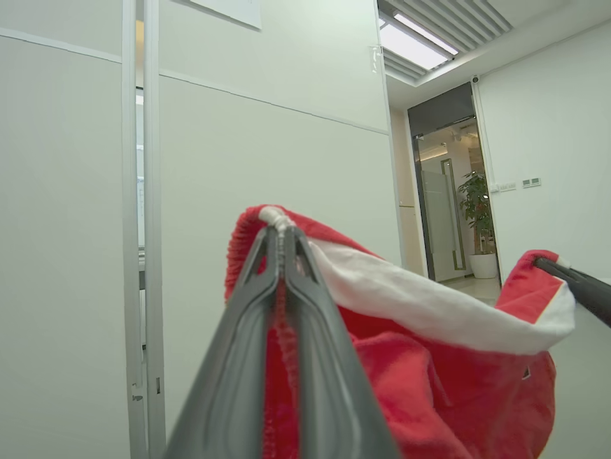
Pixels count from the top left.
### What's the distance from my viewpoint to the spot at (386, 169) in meters? Leave out the unit.
1.35

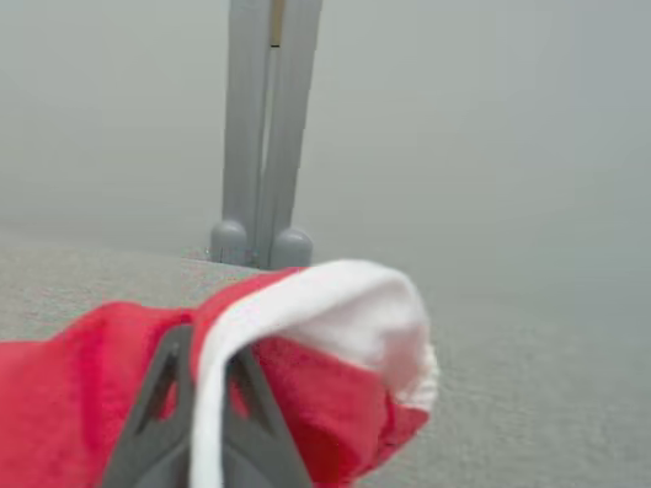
### What's the distance from my viewpoint to the spot at (630, 79) in meters? Leave out the unit.
0.55

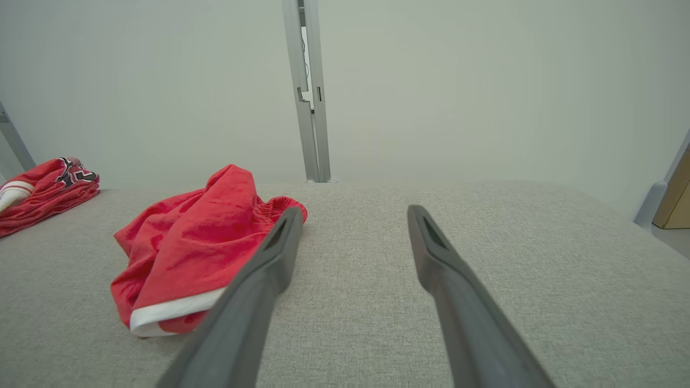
### What's the distance from my viewpoint to the spot at (169, 92) in meters? Leave out the unit.
0.73

